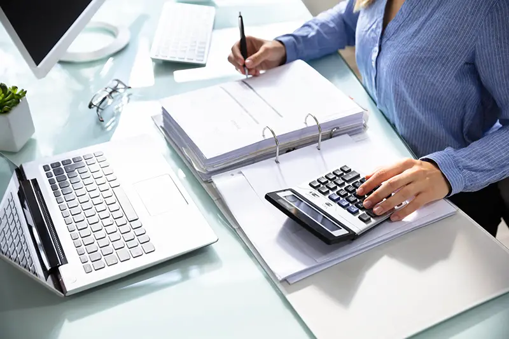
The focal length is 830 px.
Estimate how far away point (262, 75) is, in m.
1.73
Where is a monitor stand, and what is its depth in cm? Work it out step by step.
Location: (103, 51)
Edge pixels: (61, 61), (128, 30)
Size in the image = √((128 - 61)² + (61 - 30)²) = 74 px
True size ≈ 17.0 cm
Distance from the camera = focal length · true size / size in the image = 830 · 17.0 / 74 = 190.7 cm
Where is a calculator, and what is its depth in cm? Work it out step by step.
Location: (329, 206)
Edge pixels: (265, 197), (400, 207)
Size in the image = √((400 - 265)² + (207 - 197)²) = 135 px
True size ≈ 22.9 cm
Distance from the camera = focal length · true size / size in the image = 830 · 22.9 / 135 = 140.8 cm
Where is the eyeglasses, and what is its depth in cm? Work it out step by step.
Location: (107, 96)
Edge pixels: (90, 108), (122, 82)
Size in the image = √((122 - 90)² + (108 - 82)²) = 41 px
True size ≈ 8.6 cm
Distance from the camera = focal length · true size / size in the image = 830 · 8.6 / 41 = 174.1 cm
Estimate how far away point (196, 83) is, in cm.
180.7
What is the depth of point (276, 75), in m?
1.73
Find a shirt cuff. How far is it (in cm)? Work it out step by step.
Location: (448, 170)
Edge pixels: (435, 152), (462, 190)
Size in the image = √((462 - 435)² + (190 - 152)²) = 47 px
True size ≈ 8.3 cm
Distance from the camera = focal length · true size / size in the image = 830 · 8.3 / 47 = 146.6 cm
